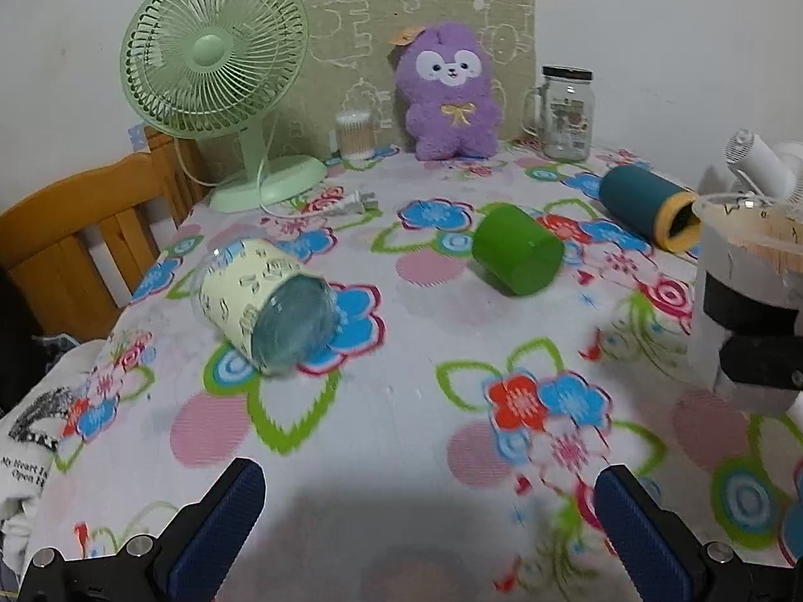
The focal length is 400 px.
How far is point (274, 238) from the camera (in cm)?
37.3
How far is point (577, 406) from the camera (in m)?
0.201
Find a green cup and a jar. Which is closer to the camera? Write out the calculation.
Green cup: pixel (514, 247), depth: about 24.8 cm
Jar: pixel (564, 96), depth: about 44.0 cm
Depths: 24.8 < 44.0
Closer: green cup
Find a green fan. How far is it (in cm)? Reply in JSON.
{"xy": [216, 43], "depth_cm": 26.8}
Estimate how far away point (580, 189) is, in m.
0.424
